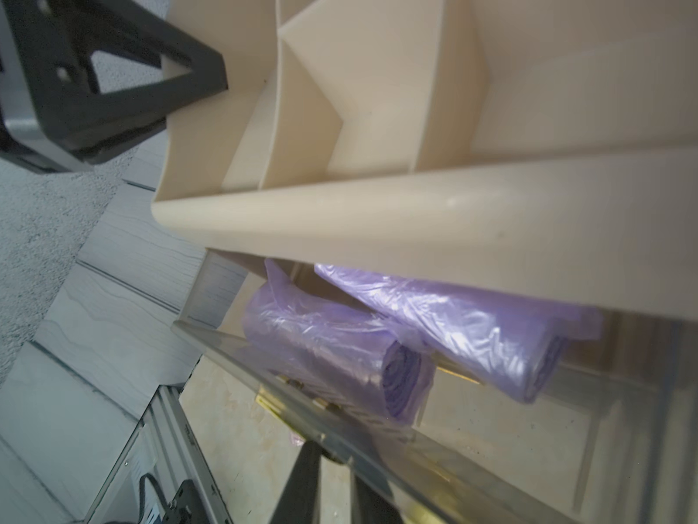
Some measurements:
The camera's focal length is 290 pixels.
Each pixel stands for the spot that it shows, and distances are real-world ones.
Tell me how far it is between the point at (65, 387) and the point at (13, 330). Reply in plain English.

The straight-line distance between the point at (65, 387) and the point at (13, 330) is 10.9 cm.

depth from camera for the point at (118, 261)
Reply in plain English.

The point at (118, 261) lies at roughly 45.1 cm from the camera.

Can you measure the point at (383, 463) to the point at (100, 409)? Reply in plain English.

Measured point to point, the point at (383, 463) and the point at (100, 409) are 62.1 cm apart.

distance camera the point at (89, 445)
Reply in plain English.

In camera coordinates, the point at (89, 445) has a depth of 47.7 cm.

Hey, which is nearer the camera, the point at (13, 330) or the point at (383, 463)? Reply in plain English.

Between the point at (13, 330) and the point at (383, 463), the one more in the foreground is the point at (383, 463).

